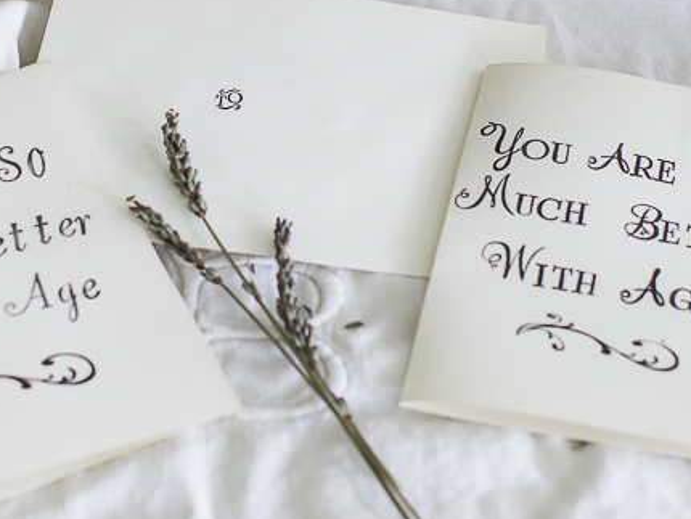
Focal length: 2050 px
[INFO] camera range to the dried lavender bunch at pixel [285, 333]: 26.3 inches
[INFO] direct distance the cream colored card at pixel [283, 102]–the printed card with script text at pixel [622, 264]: 5.3 inches
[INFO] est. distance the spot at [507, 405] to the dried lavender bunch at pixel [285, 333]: 3.0 inches
